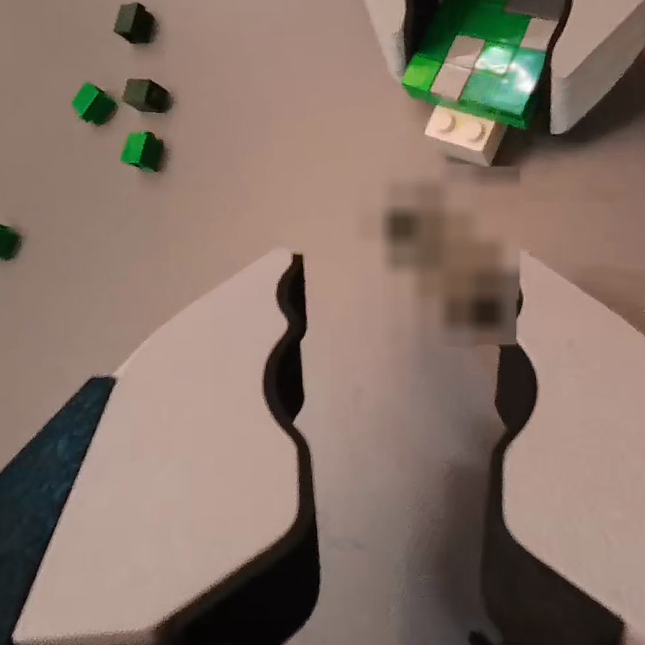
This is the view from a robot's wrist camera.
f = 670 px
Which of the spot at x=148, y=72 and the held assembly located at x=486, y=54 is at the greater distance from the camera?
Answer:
The spot at x=148, y=72.
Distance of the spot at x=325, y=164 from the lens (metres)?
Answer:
0.191 m.
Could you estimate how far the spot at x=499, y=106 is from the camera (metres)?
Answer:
0.147 m.
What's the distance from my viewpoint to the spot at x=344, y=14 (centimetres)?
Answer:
19.5 cm.
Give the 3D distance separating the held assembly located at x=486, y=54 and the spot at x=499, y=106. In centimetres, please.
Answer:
1.4 cm.
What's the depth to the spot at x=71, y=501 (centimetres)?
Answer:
7.9 cm.
